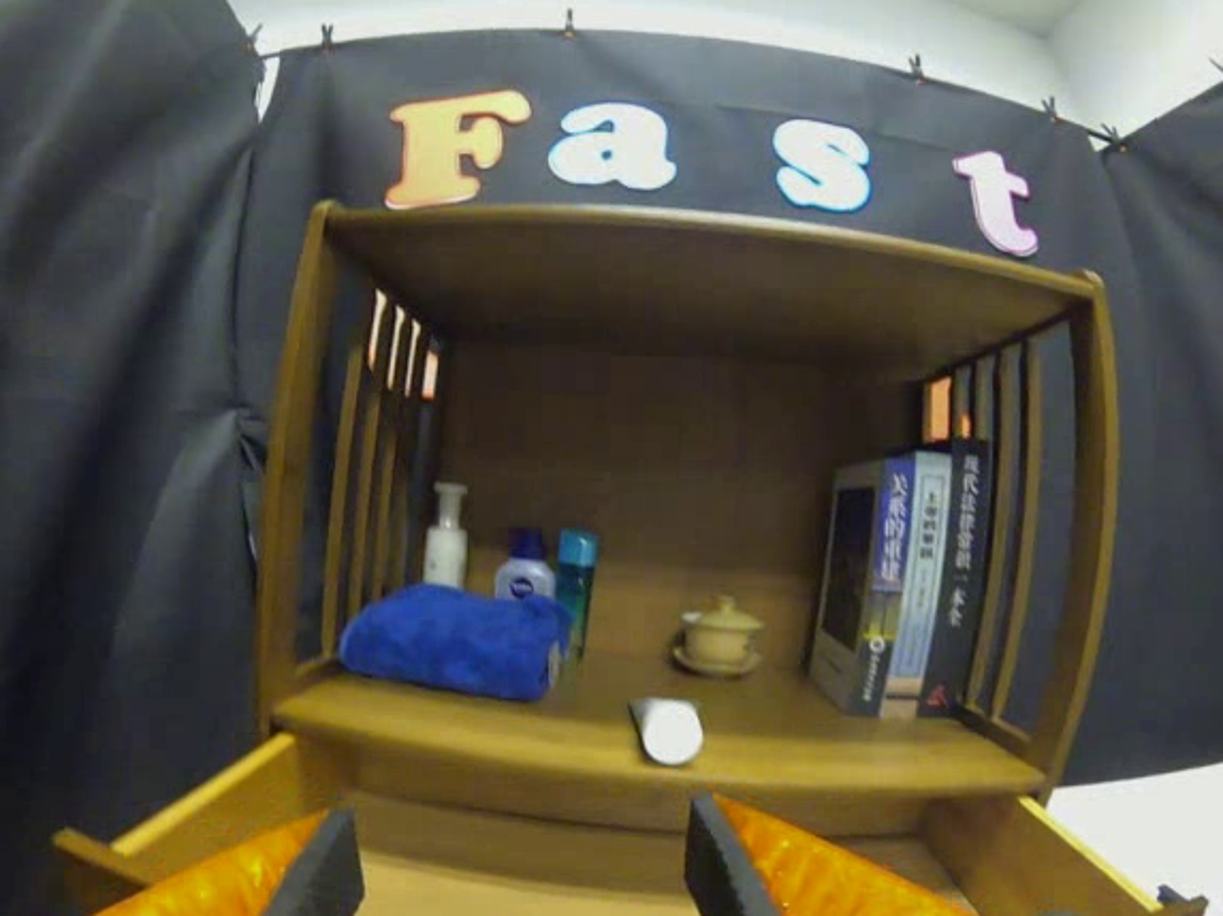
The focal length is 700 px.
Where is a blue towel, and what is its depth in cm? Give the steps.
Position in the image: (455, 641)
Edges: (349, 629), (553, 651)
Size in pixels = √((553 − 349)² + (651 − 629)²) = 205 px
Real size ≈ 17.1 cm
Distance = focal length × real size / size in pixels = 700 × 17.1 / 205 = 58.4 cm
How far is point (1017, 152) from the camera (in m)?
1.045
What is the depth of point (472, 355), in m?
0.822
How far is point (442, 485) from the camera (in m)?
0.772
